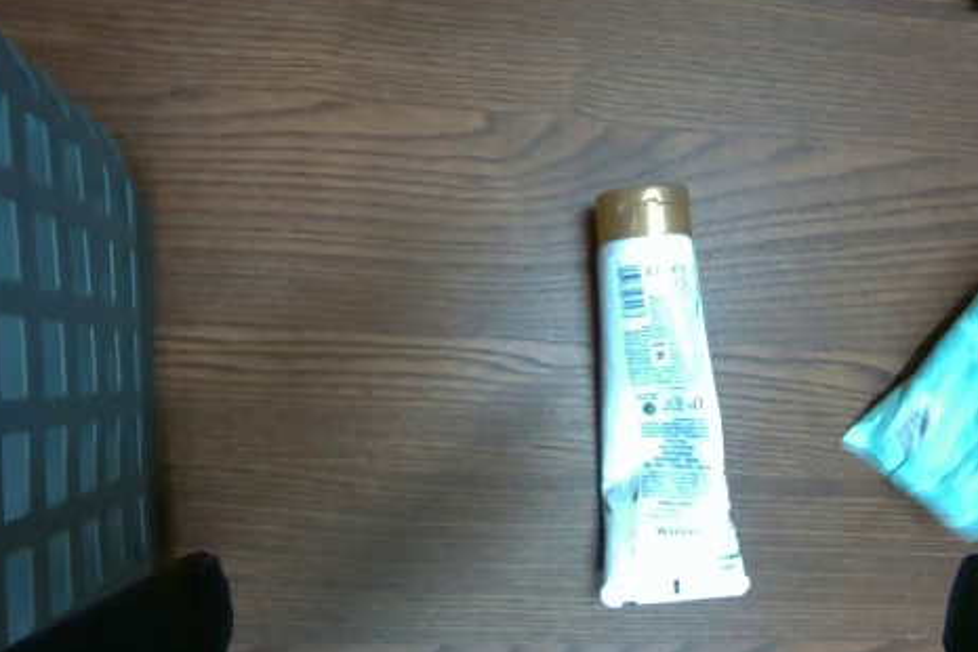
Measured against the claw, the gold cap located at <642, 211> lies right.
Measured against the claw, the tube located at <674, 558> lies right.
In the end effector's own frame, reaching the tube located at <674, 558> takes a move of 5 centimetres to the right, 17 centimetres down and 19 centimetres forward.
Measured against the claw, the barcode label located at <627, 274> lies right.
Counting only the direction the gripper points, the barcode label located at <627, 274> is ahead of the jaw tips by 24 centimetres.
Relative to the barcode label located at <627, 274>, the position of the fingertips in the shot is lower.
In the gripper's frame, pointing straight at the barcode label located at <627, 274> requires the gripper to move down.
